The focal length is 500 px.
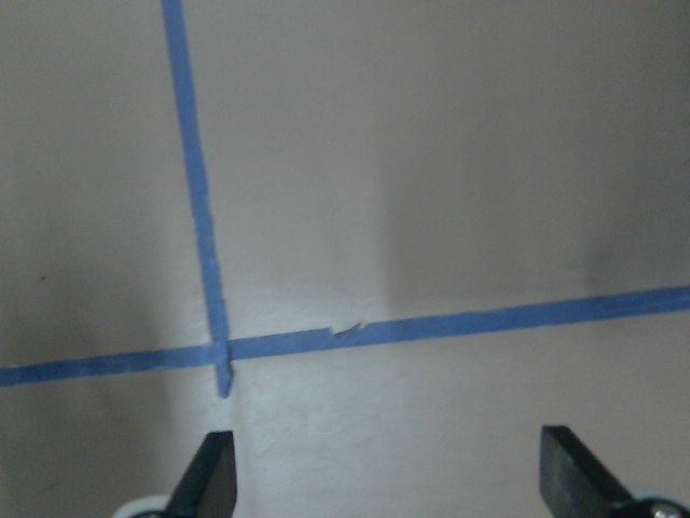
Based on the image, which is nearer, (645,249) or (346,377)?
(645,249)

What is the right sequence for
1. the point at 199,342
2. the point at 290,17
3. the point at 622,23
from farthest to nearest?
the point at 199,342 → the point at 290,17 → the point at 622,23

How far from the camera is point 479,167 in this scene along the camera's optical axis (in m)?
0.213

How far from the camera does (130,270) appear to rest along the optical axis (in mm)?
248

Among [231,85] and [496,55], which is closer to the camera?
[496,55]

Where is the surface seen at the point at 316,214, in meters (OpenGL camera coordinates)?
(-0.014, 0.020, -0.228)

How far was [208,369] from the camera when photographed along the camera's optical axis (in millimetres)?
245

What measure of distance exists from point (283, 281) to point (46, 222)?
0.127 metres

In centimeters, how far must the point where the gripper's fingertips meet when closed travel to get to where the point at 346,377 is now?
7.4

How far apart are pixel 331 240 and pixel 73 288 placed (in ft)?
0.447

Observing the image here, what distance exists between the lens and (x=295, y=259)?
0.232 metres

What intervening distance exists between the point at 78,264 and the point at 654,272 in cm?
26.6

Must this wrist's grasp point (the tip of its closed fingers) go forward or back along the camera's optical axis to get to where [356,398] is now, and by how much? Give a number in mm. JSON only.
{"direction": "forward", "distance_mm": 73}

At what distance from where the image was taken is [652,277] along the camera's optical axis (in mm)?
205

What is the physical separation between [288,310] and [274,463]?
0.076 metres

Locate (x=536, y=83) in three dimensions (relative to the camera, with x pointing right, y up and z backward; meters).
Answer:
(0.078, 0.072, -0.206)

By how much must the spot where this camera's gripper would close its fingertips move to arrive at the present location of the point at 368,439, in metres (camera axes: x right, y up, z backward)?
(-0.002, -0.027, -0.074)

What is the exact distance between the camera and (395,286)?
0.738 ft

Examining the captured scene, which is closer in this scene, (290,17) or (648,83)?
(648,83)

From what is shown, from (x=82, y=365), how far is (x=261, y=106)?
16.0cm

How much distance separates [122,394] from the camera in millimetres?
255

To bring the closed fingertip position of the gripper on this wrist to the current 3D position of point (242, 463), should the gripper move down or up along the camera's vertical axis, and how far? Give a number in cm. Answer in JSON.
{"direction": "down", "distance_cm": 4.3}

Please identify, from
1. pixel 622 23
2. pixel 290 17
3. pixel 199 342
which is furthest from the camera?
pixel 199 342

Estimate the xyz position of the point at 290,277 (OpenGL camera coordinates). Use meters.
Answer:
(-0.026, -0.009, -0.233)

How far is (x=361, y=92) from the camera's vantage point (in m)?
0.219

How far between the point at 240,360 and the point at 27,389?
123 millimetres

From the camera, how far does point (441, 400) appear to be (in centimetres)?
22.6
